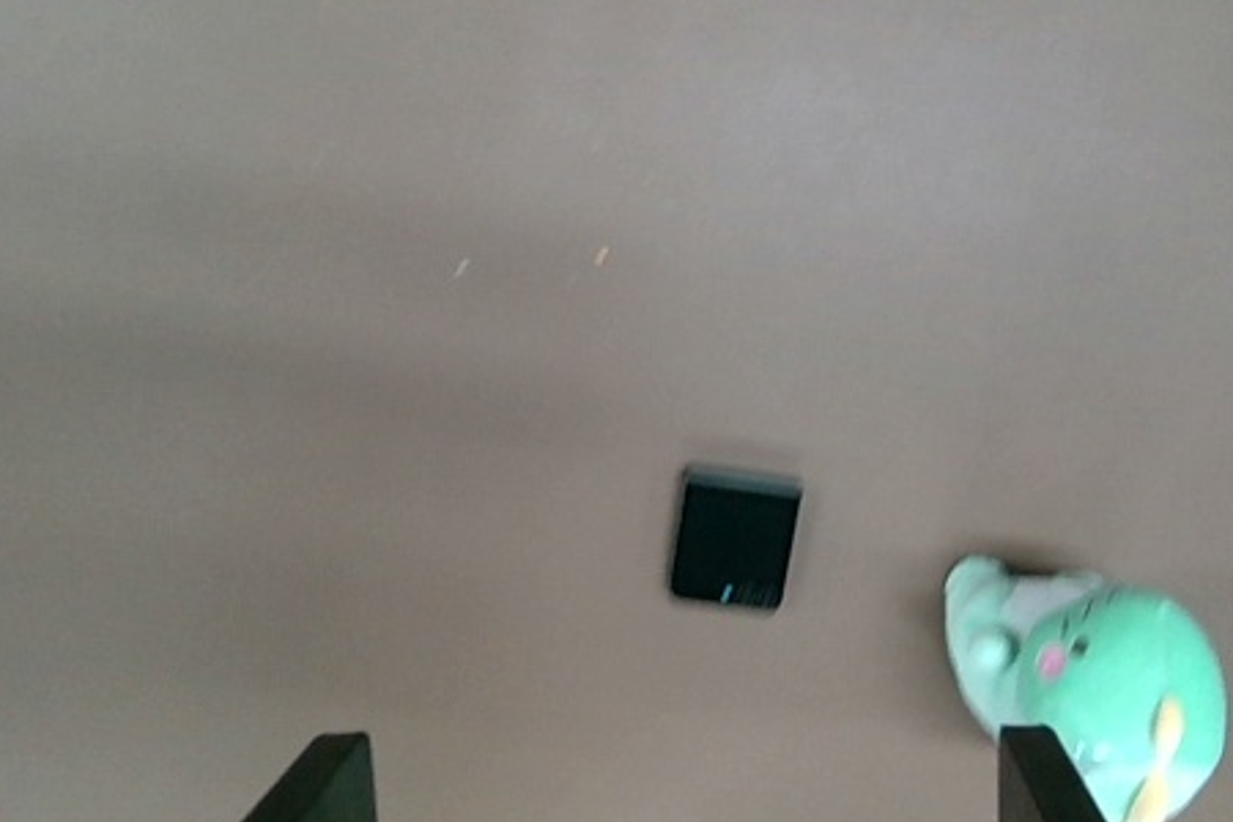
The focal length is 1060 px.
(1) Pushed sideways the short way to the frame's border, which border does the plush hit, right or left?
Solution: Right
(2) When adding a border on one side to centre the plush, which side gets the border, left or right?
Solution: Right
